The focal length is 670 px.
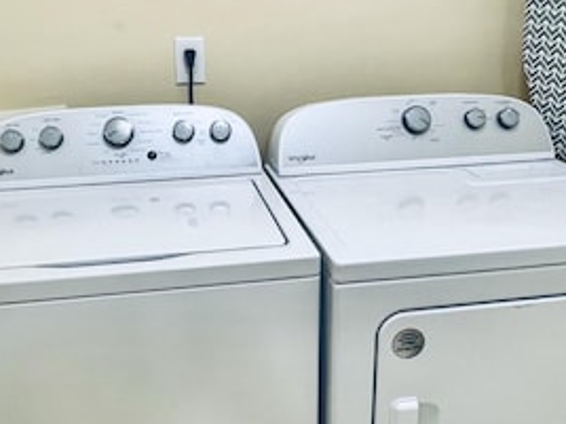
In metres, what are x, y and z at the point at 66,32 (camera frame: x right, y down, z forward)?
(-0.53, -0.44, 1.66)

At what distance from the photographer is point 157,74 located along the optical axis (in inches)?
68.3

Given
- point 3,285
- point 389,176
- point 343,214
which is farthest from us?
point 389,176

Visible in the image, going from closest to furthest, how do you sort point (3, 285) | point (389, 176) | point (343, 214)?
point (3, 285), point (343, 214), point (389, 176)

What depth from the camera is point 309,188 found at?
1.47 m

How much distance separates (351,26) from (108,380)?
112cm

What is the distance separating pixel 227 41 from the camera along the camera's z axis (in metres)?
1.74

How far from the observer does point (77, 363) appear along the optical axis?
43.2 inches

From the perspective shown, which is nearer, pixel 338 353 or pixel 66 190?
pixel 338 353

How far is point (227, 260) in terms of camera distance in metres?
1.09

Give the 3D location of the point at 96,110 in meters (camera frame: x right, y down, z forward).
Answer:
(-0.42, -0.23, 1.54)

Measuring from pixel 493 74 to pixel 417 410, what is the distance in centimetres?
109

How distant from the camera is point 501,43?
1.87 metres

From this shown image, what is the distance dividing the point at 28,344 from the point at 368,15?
1191 millimetres

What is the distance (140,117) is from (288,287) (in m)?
0.65

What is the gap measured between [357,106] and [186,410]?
0.82m

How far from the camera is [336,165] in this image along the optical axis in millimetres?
1581

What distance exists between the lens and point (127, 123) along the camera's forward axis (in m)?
1.53

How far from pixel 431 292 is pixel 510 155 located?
0.70 metres

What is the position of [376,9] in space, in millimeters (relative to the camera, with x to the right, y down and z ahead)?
(253, -543, 1776)

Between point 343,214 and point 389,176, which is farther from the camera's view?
point 389,176

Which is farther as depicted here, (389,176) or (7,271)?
(389,176)

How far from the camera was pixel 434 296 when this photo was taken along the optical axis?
1.12 m
